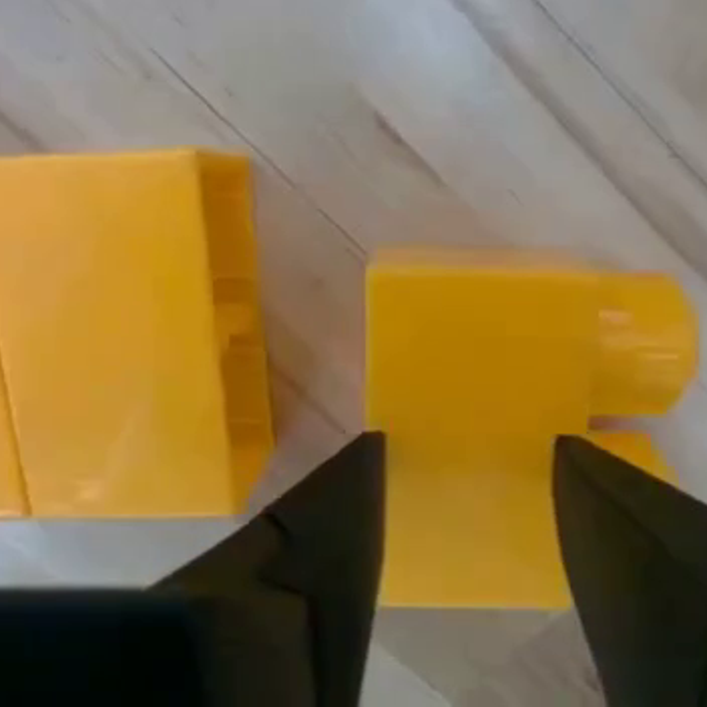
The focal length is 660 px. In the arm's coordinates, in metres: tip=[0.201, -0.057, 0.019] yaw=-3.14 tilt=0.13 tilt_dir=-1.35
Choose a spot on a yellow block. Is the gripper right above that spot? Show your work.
Yellow block: pixel (501, 418)
Where the gripper would land: (472, 454)
Offset right in the picture: about 0.005 m
Offset up in the picture: about 0.007 m
Picture right, in the arm's axes = (cos(yaw), sin(yaw)) = (cos(-3.14), sin(-3.14)) = (-1.000, -0.002)
Picture up, in the arm's axes = (-sin(yaw), cos(yaw)) = (0.002, -1.000)
Move = offset right * picture right + offset up * picture up = 0.005 * (-1.000, -0.002) + 0.007 * (0.002, -1.000) = (-0.005, -0.007) m
Goal = tip + move = (0.201, -0.057) + (-0.005, -0.007) = (0.196, -0.064) m
Distance to move = sqrt((-0.005)^2 + (-0.007)^2) = 0.009 m
Lined up (within 0.02 m)? 0.009 < 0.02, so yes
